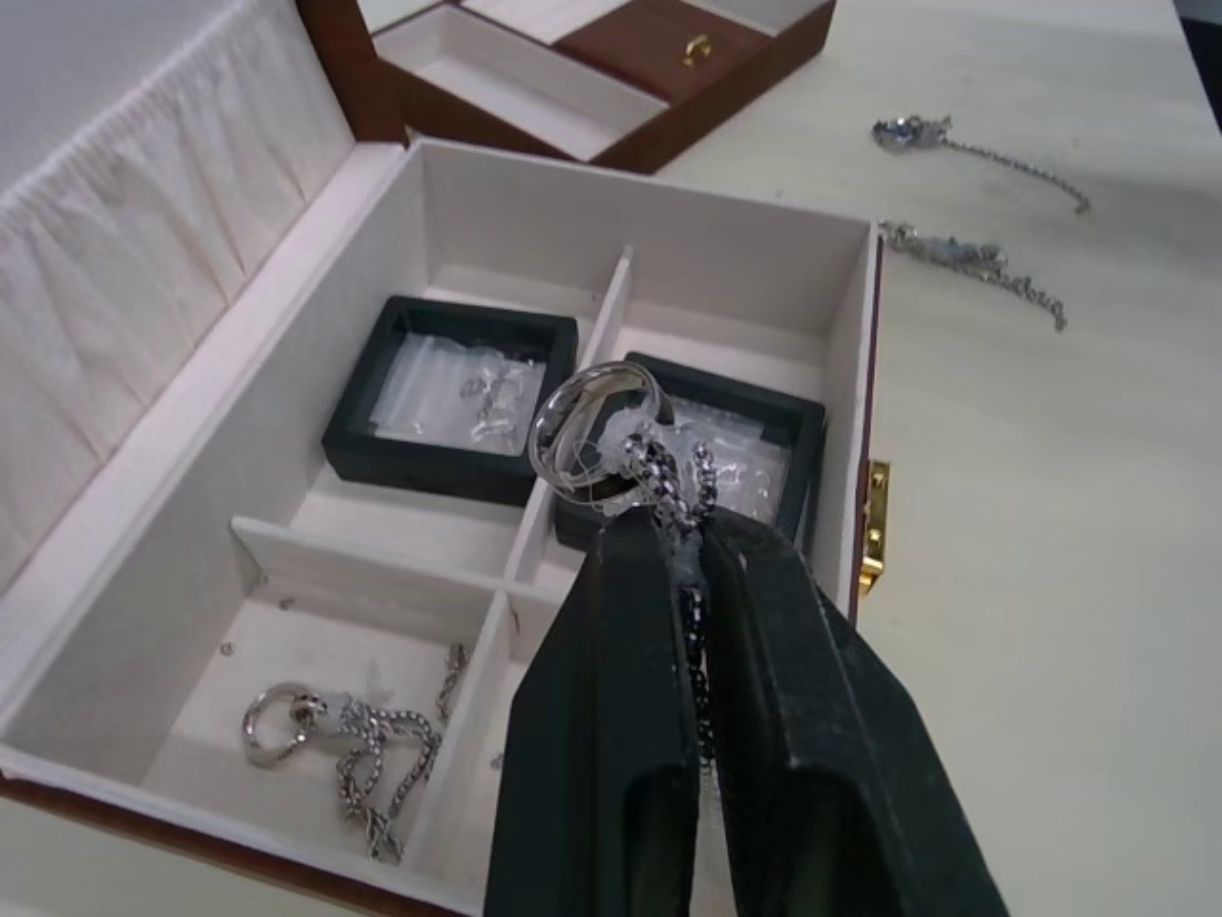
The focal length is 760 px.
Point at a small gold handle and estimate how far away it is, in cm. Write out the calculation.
Location: (881, 469)
Opposite edges: (871, 588), (878, 462)
Size in pixels = √((878 − 871)² + (588 − 462)²) = 126 px
Actual size ≈ 3.4 cm
Distance = focal length × actual size / size in pixels = 760 × 3.4 / 126 = 20.5 cm
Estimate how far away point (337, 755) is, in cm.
19.0
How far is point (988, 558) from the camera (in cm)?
23.9
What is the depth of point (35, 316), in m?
0.174
